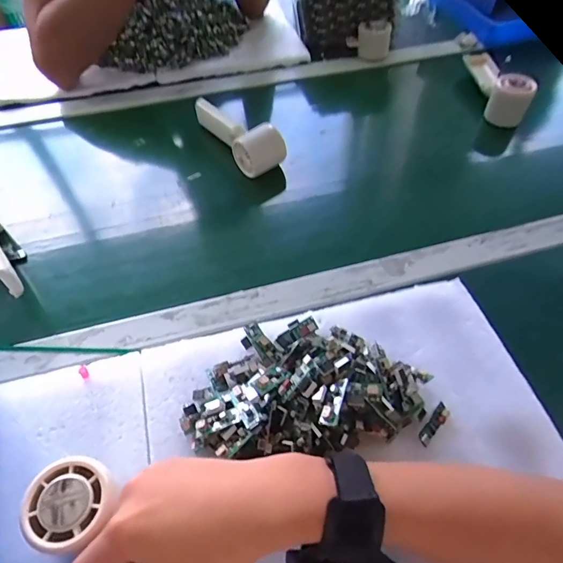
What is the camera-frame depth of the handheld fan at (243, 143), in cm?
58.1
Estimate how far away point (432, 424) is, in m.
0.339
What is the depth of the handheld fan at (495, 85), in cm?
68.0
